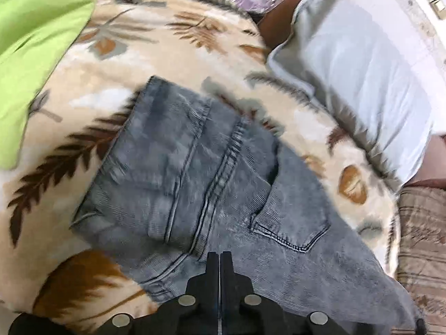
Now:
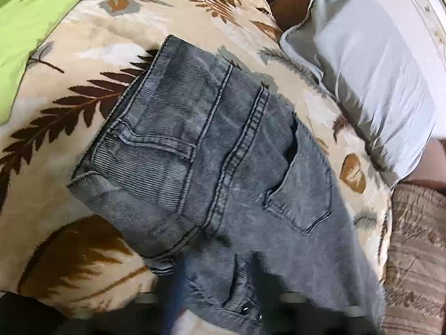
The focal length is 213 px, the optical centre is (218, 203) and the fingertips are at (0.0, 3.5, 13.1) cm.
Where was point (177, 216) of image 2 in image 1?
[165, 245]
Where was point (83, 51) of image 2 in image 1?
[77, 98]
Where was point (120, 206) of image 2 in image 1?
[114, 240]
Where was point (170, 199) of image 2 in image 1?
[158, 231]
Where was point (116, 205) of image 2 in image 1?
[111, 240]
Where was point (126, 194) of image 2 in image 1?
[120, 229]
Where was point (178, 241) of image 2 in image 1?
[166, 268]
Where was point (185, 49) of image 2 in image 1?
[167, 87]
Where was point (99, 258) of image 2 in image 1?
[101, 283]
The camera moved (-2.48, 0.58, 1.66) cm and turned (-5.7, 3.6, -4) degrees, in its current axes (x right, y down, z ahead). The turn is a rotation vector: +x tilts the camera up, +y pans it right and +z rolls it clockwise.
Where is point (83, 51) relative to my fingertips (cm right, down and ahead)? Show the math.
Match in image 1: (77, 98)
Lens distortion: too large to triangulate
Estimated depth: about 13.3 cm
Right of the camera: about -12.8 cm
Down from the camera: about -14.5 cm
Offset = (right, down, depth) - fingertips = (-12.8, -14.5, 13.3) - (0.0, 3.5, 13.1) = (-12.8, -18.0, 0.2) cm
Between the fingers? no
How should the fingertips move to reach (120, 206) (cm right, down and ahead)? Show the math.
Match in image 1: (114, 240)
Lens distortion: too large to triangulate
Estimated depth: about 11.5 cm
Right of the camera: about -5.7 cm
Down from the camera: about 0.2 cm
Offset = (right, down, depth) - fingertips = (-5.7, 0.2, 11.5) - (0.0, 3.5, 13.1) = (-5.7, -3.3, -1.6) cm
Between the fingers? no
